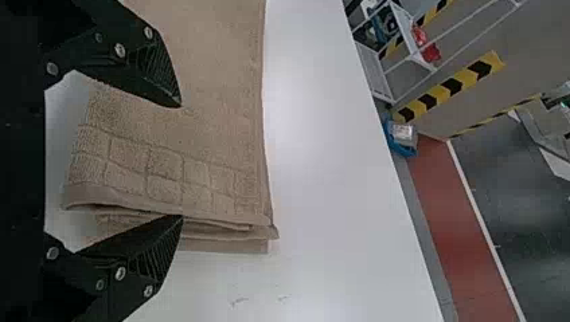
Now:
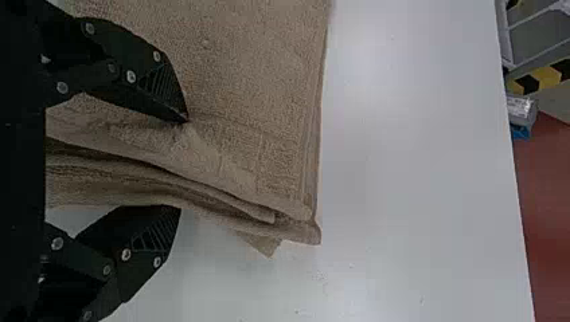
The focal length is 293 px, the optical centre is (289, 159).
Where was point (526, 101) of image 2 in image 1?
[408, 127]
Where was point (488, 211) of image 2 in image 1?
[384, 203]
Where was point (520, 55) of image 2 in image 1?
[397, 93]
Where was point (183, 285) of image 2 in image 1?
[197, 277]
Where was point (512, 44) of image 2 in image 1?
[389, 85]
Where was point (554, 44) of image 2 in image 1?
[416, 84]
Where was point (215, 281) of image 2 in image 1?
[217, 271]
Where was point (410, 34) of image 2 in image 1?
[313, 93]
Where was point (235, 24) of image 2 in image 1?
[200, 99]
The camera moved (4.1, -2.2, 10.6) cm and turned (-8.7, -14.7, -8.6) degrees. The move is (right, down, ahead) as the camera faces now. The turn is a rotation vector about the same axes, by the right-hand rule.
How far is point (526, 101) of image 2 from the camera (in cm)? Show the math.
Match in image 1: (408, 127)
Lens distortion: small
Corrected for the turn = (408, 127) rotated by (8.7, 14.7, 8.6) degrees = (521, 100)
Parallax in x = 521 − 526 = -5 px, too small to triangulate
Depth ≈ 171.4 cm
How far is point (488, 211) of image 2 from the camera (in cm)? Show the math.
Match in image 1: (384, 203)
Lens distortion: small
Corrected for the turn = (384, 203) rotated by (8.7, 14.7, 8.6) degrees = (469, 182)
Parallax in y = 182 − 211 = -29 px
Pixels from centre = 182 − 159 = 23 px
Depth = (focal length × move down − pixels from centre × move ahead) ÷ parallax = (293 × (-2.2) − 23 × 10.6) ÷ (-29) = (-644.6 − 243.8) ÷ (-29) = -888.4 ÷ (-29) = 30.6 cm
